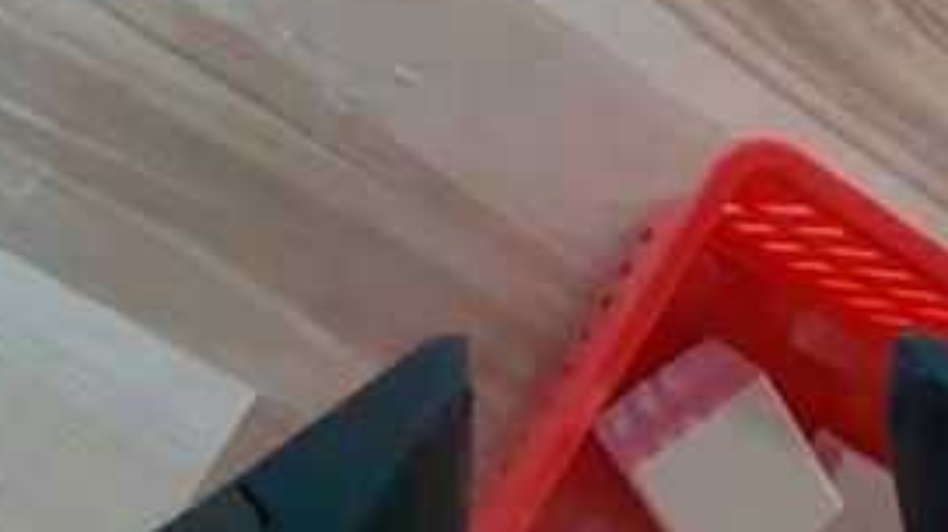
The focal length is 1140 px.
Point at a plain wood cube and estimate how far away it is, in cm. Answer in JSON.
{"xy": [697, 432], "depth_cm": 19.2}
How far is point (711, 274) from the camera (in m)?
0.223
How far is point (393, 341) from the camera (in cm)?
21.2
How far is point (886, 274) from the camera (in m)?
0.187
